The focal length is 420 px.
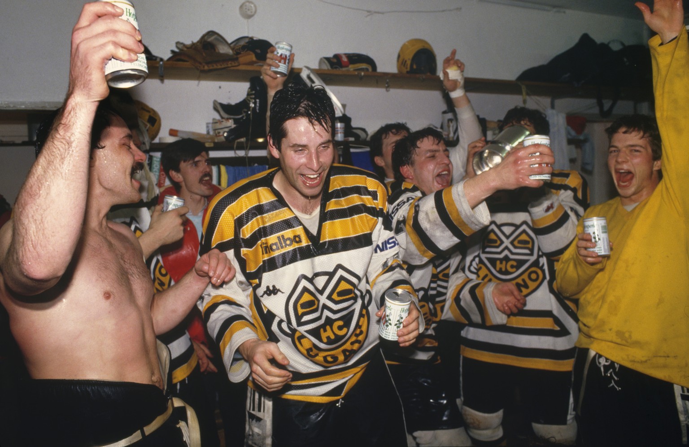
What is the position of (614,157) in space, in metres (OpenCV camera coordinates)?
(1.45, -0.35, 2.26)

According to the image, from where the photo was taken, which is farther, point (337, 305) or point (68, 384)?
point (337, 305)

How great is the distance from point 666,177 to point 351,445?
188cm

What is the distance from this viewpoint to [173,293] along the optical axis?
6.47ft

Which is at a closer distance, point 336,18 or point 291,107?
point 291,107

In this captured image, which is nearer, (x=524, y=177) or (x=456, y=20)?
(x=524, y=177)

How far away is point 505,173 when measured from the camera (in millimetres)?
1683

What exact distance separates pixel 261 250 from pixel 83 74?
3.26 ft

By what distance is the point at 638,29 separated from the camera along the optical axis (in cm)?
667

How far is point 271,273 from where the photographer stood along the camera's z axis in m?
1.83

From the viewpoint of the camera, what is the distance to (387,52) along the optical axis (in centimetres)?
510

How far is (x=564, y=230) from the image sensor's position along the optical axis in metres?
2.36

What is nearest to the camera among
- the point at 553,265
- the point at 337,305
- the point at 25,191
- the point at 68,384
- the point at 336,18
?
the point at 25,191

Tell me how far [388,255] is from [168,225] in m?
1.21

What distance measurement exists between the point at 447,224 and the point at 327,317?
668mm

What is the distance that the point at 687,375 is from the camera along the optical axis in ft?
6.07

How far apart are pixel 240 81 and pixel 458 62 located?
2.20 m

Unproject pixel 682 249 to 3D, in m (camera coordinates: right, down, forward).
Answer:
(1.55, 0.12, 1.92)

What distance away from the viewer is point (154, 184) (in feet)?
12.2

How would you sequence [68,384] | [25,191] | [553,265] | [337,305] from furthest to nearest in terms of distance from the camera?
[553,265] > [337,305] > [68,384] > [25,191]

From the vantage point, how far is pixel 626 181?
218 centimetres

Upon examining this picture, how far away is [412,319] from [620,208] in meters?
1.42

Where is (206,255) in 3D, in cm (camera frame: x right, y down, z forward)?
(-59, 14, 180)
